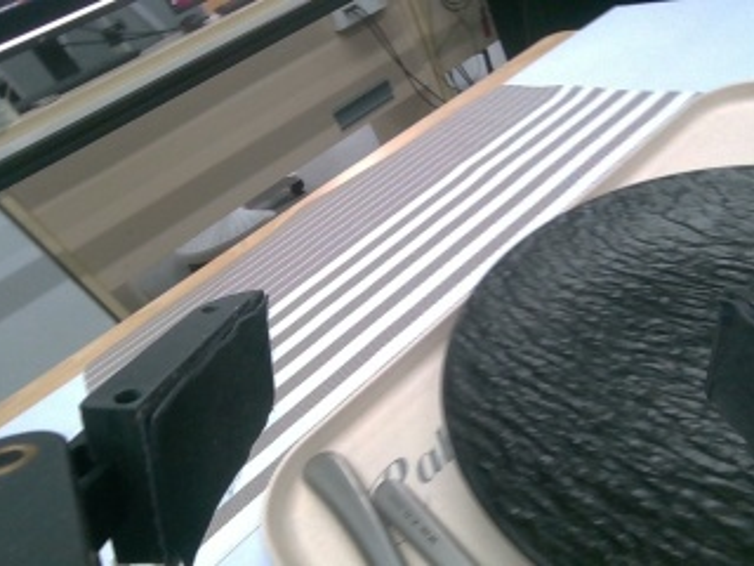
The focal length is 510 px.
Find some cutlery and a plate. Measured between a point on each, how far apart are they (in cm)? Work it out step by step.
Cutlery: pixel (371, 515), depth ≈ 19.4 cm
Plate: pixel (665, 293), depth ≈ 21.1 cm
Offset in the image plane ≈ 14.6 cm
Depth offset = 21.1 - 19.4 = 1.7 cm
Total distance = √(offset in the image plane² + depth offset²) = √(14.6² + 1.7²) = 14.7 cm
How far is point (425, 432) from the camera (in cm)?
22.0
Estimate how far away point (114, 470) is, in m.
0.06
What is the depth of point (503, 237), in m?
0.32
